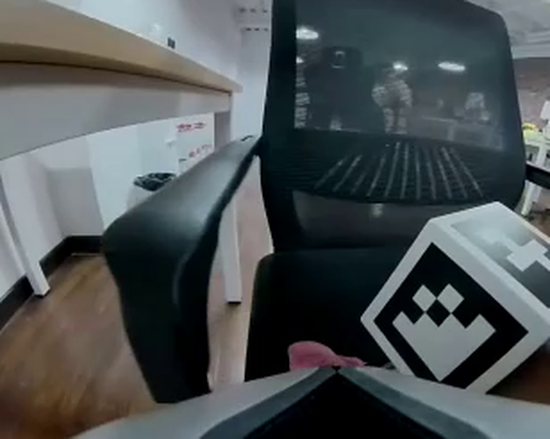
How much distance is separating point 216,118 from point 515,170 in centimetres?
73.3

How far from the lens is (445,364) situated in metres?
0.085

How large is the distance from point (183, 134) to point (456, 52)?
8.537ft

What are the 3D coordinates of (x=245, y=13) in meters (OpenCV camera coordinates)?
(-0.663, -3.713, 4.334)

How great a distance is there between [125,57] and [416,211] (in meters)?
0.467

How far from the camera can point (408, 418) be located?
0.193 ft

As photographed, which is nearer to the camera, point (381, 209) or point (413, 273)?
point (413, 273)

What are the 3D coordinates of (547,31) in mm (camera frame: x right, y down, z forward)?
(4067, -3177, 2447)

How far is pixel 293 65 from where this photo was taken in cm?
39.5

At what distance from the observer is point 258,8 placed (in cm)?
414.4

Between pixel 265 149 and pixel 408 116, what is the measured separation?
0.247 meters

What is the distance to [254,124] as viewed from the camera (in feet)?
15.424

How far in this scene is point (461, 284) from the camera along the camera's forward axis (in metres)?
0.084

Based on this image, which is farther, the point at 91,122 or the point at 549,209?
the point at 549,209

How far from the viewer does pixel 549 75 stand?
2.733 m

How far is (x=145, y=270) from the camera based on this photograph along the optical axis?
9.5 cm

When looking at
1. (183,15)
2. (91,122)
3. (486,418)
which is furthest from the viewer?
(183,15)

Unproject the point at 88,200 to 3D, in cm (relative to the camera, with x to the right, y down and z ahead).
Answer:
(-94.0, -10.3, 127.4)

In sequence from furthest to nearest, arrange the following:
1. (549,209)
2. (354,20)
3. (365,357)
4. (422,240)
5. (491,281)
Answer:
1. (549,209)
2. (354,20)
3. (365,357)
4. (422,240)
5. (491,281)

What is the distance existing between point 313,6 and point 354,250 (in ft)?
1.473

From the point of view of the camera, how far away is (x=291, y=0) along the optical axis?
39.9 centimetres

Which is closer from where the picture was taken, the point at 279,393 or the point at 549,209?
the point at 279,393

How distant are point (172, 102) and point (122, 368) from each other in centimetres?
80.7
